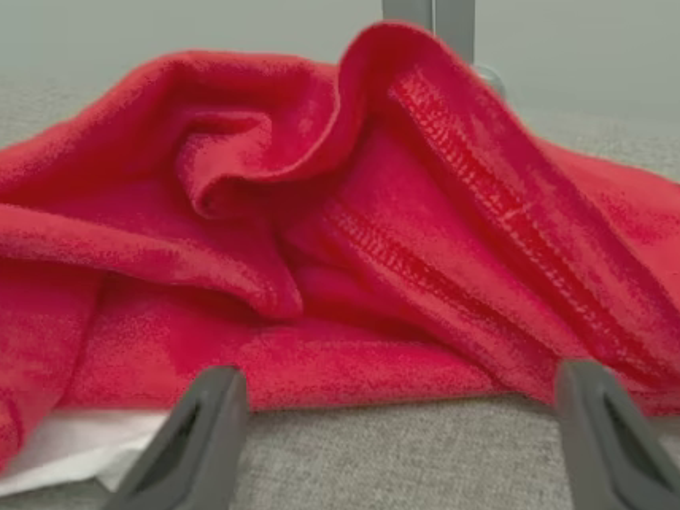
**Question:** Estimate the camera's range to the point at (564,65). Use metres. Digits only.
**Answer:** 0.589

**Question:** Give me the range from the camera to the point at (283,326). Use metres. Digits only.
**Answer:** 0.190

**Question:** Distance of the point at (498,498) from the lens in metres? Digits only.
**Answer:** 0.161

**Question:** Checking: how far is the point at (309,218) from my camera right now in metres? Digits only.
**Answer:** 0.182

**Question:** The point at (637,483) is how far from the camera in metres? Digits only.
**Answer:** 0.083

**Question:** The point at (534,336) is less than 0.4 m from camera, true?
**Answer:** Yes

**Question:** what depth is the point at (647,467) at
Use metres. Digits only.
**Answer:** 0.087

